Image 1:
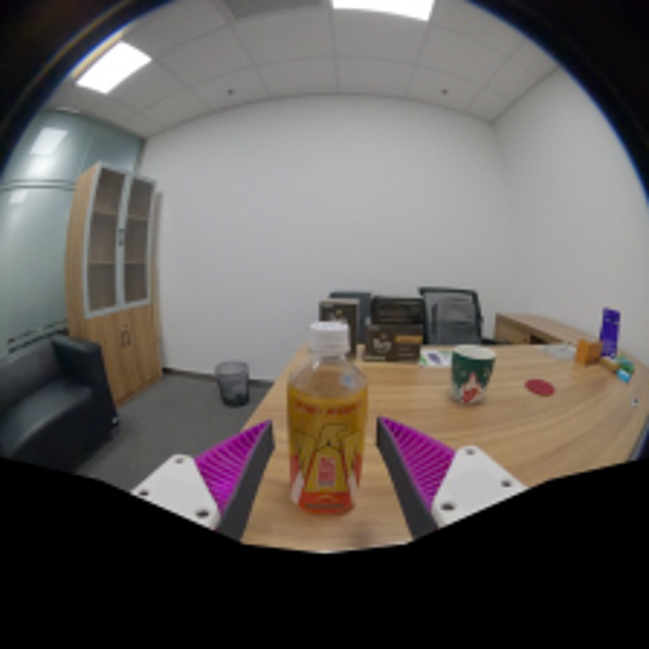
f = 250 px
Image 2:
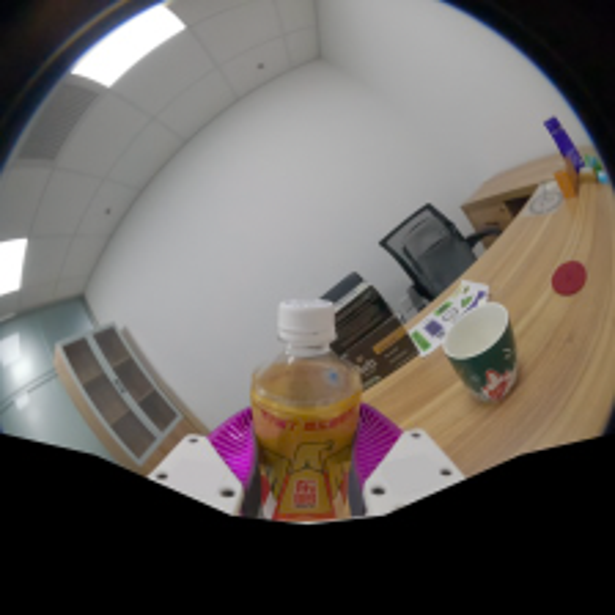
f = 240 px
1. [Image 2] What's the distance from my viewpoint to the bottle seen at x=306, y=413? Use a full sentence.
From the lens, the bottle seen at x=306, y=413 is about 0.086 meters away.
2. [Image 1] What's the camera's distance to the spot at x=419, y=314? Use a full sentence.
The camera's distance to the spot at x=419, y=314 comes out to 0.601 meters.
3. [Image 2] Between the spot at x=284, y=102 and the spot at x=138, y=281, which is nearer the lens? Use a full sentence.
Comparing the spot at x=138, y=281 with the spot at x=284, y=102, the nearer to the camera is the spot at x=284, y=102.
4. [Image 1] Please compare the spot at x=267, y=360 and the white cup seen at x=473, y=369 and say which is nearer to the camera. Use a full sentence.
Between the spot at x=267, y=360 and the white cup seen at x=473, y=369, the one more in the foreground is the white cup seen at x=473, y=369.
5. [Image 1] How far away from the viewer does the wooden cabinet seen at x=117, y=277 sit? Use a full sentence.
Measured from the camera, the wooden cabinet seen at x=117, y=277 is 1.364 meters away.
